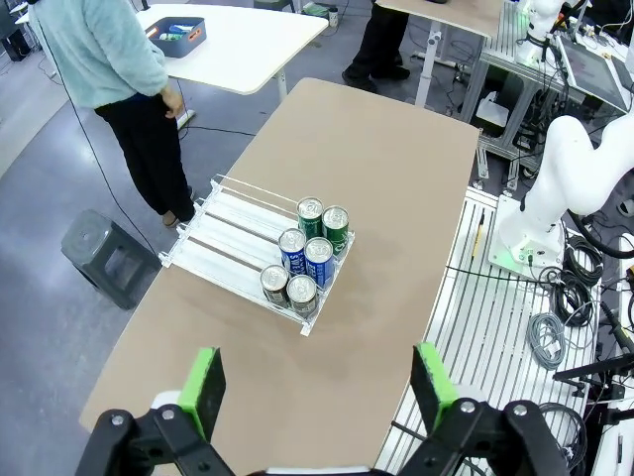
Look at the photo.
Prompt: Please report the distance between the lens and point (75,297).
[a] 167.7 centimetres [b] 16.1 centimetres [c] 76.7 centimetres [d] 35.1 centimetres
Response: [a] 167.7 centimetres

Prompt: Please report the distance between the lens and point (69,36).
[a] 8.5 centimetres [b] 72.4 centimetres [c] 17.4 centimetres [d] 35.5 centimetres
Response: [b] 72.4 centimetres

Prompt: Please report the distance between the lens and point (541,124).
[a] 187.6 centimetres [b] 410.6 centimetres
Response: [a] 187.6 centimetres

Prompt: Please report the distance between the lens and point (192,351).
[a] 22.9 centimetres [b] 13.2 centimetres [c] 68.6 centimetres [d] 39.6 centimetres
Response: [c] 68.6 centimetres

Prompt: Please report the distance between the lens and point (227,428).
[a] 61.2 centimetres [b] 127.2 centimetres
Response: [a] 61.2 centimetres

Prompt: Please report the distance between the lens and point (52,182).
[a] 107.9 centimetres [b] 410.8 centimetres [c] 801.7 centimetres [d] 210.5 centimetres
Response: [d] 210.5 centimetres

